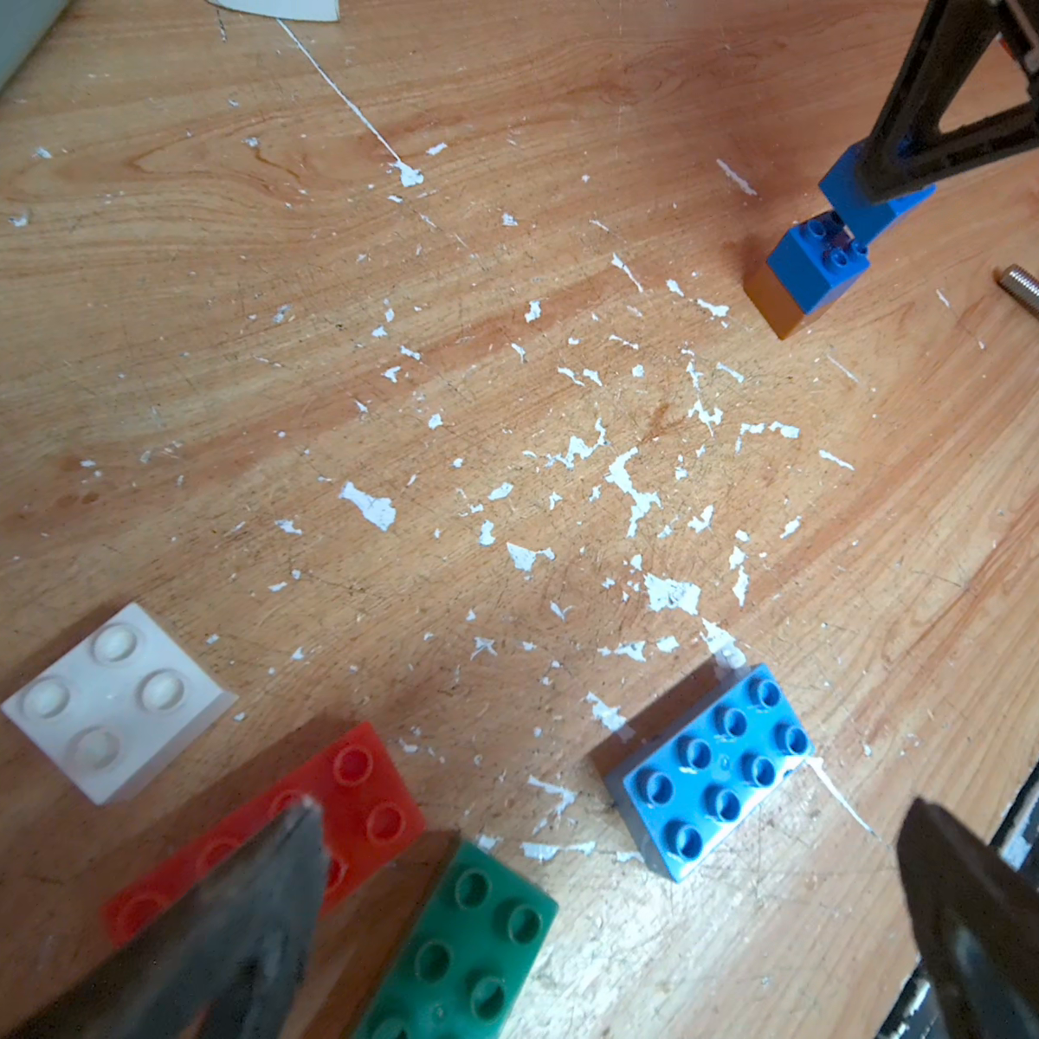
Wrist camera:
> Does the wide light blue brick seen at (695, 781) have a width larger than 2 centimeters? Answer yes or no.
yes
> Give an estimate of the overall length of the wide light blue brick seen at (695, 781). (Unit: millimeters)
65 millimeters
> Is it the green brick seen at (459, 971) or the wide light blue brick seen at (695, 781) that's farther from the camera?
the wide light blue brick
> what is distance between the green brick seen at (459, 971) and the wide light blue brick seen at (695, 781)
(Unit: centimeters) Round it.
8 centimeters
